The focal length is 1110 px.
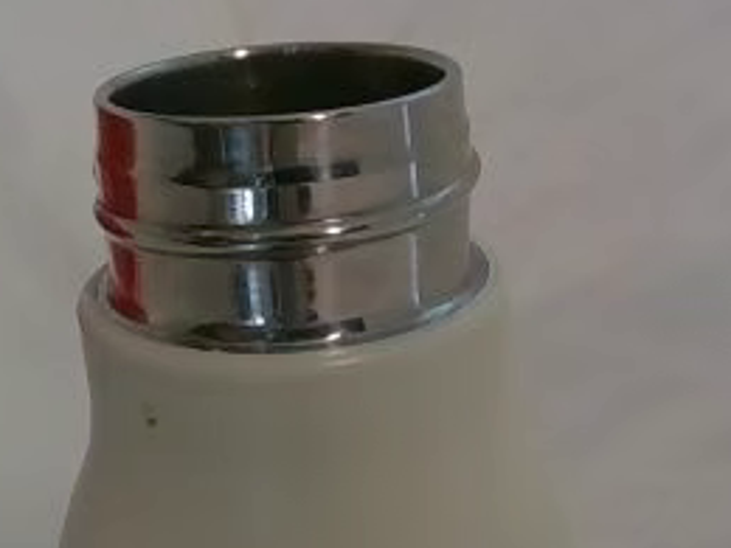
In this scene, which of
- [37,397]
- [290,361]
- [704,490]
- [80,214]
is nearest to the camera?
[290,361]

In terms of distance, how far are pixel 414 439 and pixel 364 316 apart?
0.047 feet

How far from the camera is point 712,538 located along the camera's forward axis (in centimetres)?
46.1

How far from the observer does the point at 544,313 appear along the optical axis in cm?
49.8

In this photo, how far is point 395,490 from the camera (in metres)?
0.116

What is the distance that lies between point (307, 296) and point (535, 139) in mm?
406

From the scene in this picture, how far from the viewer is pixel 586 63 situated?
0.498 meters

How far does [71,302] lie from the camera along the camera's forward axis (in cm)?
33.8

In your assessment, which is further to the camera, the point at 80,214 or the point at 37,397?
the point at 80,214

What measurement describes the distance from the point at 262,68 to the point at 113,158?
1.23 inches

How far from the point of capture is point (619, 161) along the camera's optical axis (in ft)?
1.607

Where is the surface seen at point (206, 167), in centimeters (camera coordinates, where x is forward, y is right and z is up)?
(11.1, -1.6, 1.1)

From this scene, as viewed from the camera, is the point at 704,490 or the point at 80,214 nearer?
the point at 80,214

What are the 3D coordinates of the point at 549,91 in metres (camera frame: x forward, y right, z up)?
(0.505, 0.080, 0.080)

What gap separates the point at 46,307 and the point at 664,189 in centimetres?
27.4

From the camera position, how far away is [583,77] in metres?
0.498

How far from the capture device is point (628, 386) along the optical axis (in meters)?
0.481

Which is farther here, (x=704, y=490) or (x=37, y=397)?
(x=704, y=490)

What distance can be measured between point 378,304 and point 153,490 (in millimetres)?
32

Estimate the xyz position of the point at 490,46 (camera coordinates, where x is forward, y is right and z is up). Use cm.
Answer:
(51.7, 5.5, 10.2)

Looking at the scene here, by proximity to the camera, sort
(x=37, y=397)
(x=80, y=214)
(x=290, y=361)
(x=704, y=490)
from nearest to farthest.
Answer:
(x=290, y=361), (x=37, y=397), (x=80, y=214), (x=704, y=490)

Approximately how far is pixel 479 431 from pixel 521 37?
0.411 meters

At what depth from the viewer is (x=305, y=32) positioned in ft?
1.826
